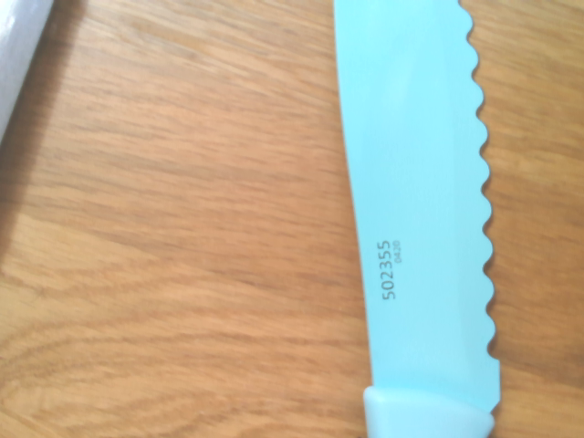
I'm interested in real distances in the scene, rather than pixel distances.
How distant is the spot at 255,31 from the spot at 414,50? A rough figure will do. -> 4 centimetres.
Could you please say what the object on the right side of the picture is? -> It is a light blue knife with a serrated edge.
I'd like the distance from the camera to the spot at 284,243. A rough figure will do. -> 14 centimetres.
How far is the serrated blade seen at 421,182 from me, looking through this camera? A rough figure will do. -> 14 centimetres.
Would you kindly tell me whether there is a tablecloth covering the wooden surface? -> No, the wooden surface is not covered by a tablecloth.
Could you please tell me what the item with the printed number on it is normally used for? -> Cutting food
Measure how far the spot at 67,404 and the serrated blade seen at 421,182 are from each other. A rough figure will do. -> 11 centimetres.
